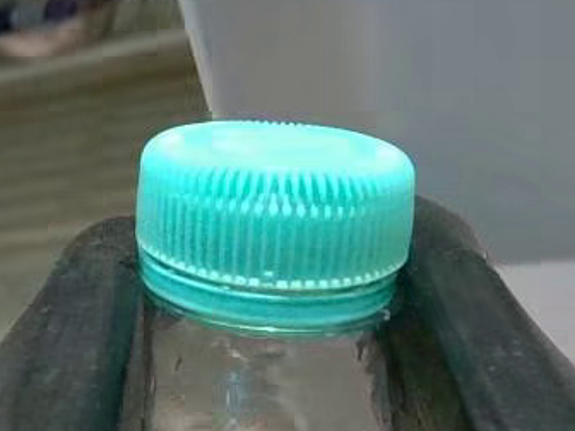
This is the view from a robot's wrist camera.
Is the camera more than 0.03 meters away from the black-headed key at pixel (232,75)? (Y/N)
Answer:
not in the image
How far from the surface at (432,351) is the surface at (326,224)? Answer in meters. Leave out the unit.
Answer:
0.016
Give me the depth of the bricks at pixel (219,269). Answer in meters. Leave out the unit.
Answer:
no bricks in this image
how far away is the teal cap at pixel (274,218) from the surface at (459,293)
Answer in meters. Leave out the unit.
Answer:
0.020
